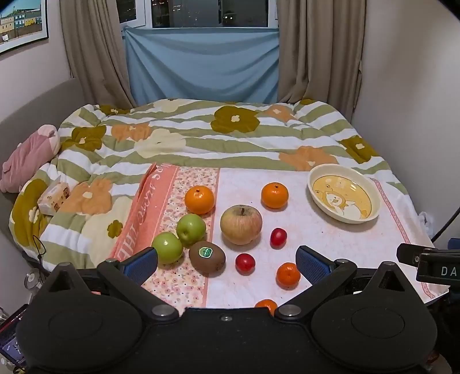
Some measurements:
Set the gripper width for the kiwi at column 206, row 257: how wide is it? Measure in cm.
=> Around 5.6 cm across.
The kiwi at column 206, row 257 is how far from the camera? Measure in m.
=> Roughly 0.329 m from the viewpoint.
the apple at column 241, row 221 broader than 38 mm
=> Yep.
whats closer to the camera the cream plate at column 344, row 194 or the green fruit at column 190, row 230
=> Pretty sure it's the green fruit.
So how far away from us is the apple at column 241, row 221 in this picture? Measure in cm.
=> The depth is 35.4 cm.
